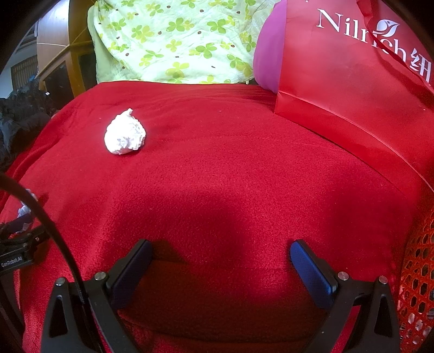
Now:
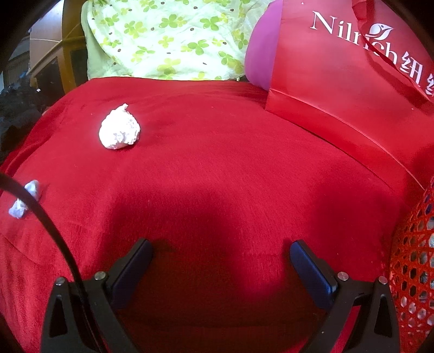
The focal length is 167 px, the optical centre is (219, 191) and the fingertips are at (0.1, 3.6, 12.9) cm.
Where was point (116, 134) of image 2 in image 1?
[120, 140]
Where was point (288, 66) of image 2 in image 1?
[295, 66]
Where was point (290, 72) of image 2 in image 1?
[297, 72]
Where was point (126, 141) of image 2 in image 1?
[130, 146]
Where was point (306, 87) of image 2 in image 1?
[313, 88]
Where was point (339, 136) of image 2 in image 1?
[348, 138]
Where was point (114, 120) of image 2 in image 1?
[119, 125]
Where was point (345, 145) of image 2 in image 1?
[354, 147]
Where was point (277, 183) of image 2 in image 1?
[283, 188]
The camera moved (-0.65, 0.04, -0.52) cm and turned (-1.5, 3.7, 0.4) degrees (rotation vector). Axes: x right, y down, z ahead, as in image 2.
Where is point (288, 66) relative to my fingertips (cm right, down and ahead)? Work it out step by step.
In image 1: (295, 66)
Lens distortion: too large to triangulate
Depth by eye: about 17.1 cm
Right of the camera: about 9.7 cm
Down from the camera: about -17.7 cm
Offset = (right, down, depth) - fingertips = (9.7, -17.7, 17.1) - (0.1, 3.6, 12.9) = (9.6, -21.3, 4.2) cm
Between the fingers? no
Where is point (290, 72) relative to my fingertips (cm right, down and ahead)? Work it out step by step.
In image 1: (297, 72)
Lens distortion: too large to triangulate
Depth by eye: about 17.6 cm
Right of the camera: about 10.0 cm
Down from the camera: about -16.9 cm
Offset = (right, down, depth) - fingertips = (10.0, -16.9, 17.6) - (0.1, 3.6, 12.9) = (9.9, -20.5, 4.7) cm
Between the fingers? no
